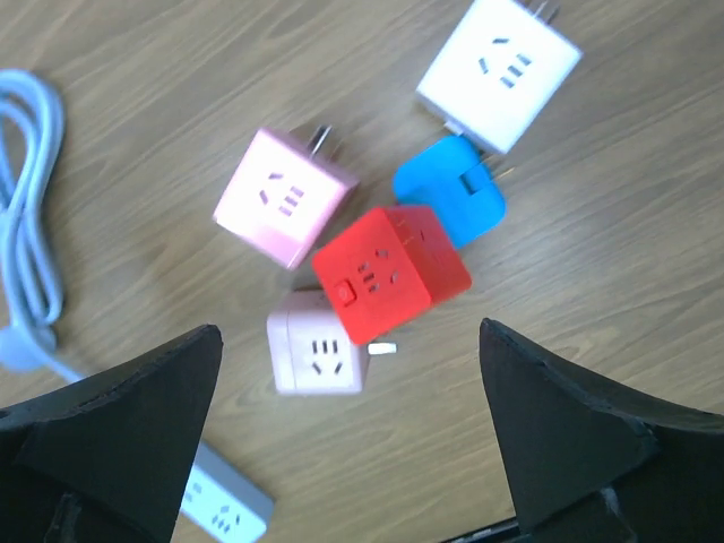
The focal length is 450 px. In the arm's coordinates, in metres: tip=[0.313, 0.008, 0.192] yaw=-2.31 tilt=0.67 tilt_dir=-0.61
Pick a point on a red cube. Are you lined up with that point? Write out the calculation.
Red cube: pixel (393, 266)
Where the gripper would land if it went straight down: (373, 274)
Gap right in the image ≈ 0.011 m
Gap up in the image ≈ 0.006 m
Image right, in the arm's axes = (cos(yaw), sin(yaw)) = (cos(-2.31), sin(-2.31)) = (-0.674, -0.739)
Image up, in the arm's axes = (-sin(yaw), cos(yaw)) = (0.739, -0.674)
Move = gap right × image right + gap up × image up = 0.011 × (-0.674, -0.739) + 0.006 × (0.739, -0.674) = (-0.003, -0.012) m
Goal = tip + move = (0.313, 0.008) + (-0.003, -0.012) = (0.310, -0.004) m
Distance to move = √((-0.003)² + (-0.012)²) = 0.012 m
Lined up (within 0.02 m)? 0.012 < 0.02, so yes
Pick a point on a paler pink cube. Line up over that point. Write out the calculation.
Paler pink cube: pixel (285, 191)
Where the gripper would land if it went straight down: (373, 274)
Gap right in the image ≈ -0.050 m
Gap up in the image ≈ 0.044 m
Image right, in the arm's axes = (cos(yaw), sin(yaw)) = (cos(-2.31), sin(-2.31)) = (-0.674, -0.739)
Image up, in the arm's axes = (-sin(yaw), cos(yaw)) = (0.739, -0.674)
Move = gap right × image right + gap up × image up = -0.050 × (-0.674, -0.739) + 0.044 × (0.739, -0.674) = (0.066, 0.007) m
Goal = tip + move = (0.313, 0.008) + (0.066, 0.007) = (0.379, 0.015) m
Distance to move = √(0.066² + 0.007²) = 0.066 m
Lined up already (within 0.02 m)? 0.066 ≥ 0.02, so no
